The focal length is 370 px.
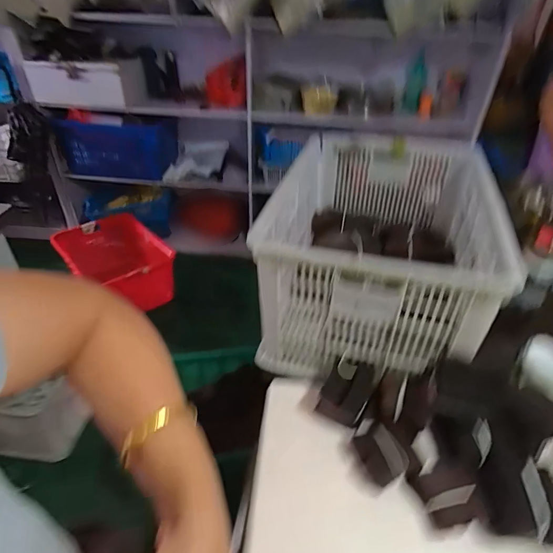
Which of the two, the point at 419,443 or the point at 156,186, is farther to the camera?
the point at 156,186

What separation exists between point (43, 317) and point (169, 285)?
1692mm

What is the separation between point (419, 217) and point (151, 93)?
1.83 meters

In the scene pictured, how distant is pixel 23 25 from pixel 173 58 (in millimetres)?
752

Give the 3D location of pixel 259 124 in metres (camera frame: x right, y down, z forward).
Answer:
(-0.092, -0.820, 1.994)

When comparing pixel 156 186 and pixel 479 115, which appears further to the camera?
pixel 156 186

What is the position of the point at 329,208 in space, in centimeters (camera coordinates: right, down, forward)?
(17.0, -21.9, 118.5)

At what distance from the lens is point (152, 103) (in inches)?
84.88

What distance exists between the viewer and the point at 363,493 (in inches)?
23.04

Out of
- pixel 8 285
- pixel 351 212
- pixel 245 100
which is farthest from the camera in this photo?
pixel 245 100

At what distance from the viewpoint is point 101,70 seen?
1.91m

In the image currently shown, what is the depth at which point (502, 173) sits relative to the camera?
175.4 centimetres

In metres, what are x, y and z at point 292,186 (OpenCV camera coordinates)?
(0.037, -0.211, 0.869)

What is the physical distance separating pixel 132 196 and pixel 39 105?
67.6 cm

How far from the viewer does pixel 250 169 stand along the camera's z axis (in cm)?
220.3

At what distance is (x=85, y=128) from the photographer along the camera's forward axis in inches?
82.76

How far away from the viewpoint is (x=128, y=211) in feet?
7.63

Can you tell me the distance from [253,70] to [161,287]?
1167 mm

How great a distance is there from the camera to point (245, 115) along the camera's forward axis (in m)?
2.11

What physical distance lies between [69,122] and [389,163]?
1938 mm

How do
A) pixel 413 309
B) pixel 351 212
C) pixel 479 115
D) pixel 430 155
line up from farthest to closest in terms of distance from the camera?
pixel 479 115
pixel 351 212
pixel 430 155
pixel 413 309

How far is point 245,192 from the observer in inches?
87.53

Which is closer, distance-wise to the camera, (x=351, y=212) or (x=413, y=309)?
(x=413, y=309)
